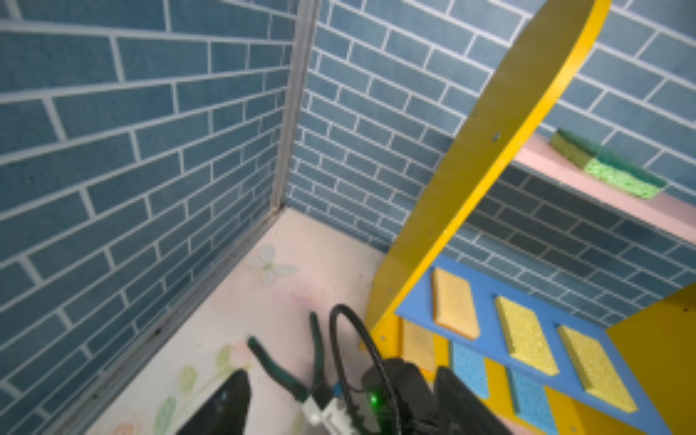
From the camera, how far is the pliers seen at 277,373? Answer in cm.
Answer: 40.4 cm
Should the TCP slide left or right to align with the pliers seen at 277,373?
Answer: left
